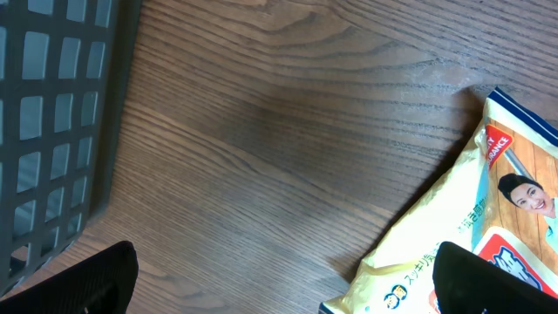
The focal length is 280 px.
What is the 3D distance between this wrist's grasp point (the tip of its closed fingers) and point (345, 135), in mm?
149

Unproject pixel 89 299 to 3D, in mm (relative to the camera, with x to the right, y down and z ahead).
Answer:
(-46, 34, 68)

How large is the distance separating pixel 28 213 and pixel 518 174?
1.005ft

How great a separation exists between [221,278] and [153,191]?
0.11m

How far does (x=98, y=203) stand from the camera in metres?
0.28

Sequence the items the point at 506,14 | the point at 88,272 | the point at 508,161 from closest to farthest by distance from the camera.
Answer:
the point at 88,272 → the point at 508,161 → the point at 506,14

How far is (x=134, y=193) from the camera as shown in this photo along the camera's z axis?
0.930 feet

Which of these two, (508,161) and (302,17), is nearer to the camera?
(508,161)

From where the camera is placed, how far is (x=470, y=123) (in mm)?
204

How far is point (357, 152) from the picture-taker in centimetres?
22.6

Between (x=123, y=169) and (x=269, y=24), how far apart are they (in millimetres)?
197

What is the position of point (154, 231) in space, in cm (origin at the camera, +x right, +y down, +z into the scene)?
(-12.9, 7.5, 29.0)

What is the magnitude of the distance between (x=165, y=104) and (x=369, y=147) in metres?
0.18

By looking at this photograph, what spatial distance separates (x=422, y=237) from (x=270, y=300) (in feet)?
0.51

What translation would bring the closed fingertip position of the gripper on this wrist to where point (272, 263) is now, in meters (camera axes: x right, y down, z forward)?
(-0.007, 0.066, 0.172)

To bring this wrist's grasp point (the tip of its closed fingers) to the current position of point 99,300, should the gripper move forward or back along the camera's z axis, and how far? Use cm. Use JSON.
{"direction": "back", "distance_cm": 2.2}

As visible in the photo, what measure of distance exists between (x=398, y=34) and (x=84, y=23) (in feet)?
0.69

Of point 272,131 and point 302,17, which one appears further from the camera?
point 272,131

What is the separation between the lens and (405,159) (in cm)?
21.9

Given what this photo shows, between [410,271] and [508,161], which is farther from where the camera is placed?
[410,271]

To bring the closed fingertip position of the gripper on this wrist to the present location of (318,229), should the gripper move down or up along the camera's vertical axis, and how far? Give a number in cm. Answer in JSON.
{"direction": "down", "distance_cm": 2.9}

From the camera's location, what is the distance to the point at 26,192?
0.18 meters

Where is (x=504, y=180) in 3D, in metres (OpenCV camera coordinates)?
(0.132, 0.013, 0.165)

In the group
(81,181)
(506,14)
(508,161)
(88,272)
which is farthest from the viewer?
(81,181)

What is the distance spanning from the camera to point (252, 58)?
22.7cm

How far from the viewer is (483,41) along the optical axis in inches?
7.50

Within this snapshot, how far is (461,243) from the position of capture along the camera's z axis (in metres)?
0.20
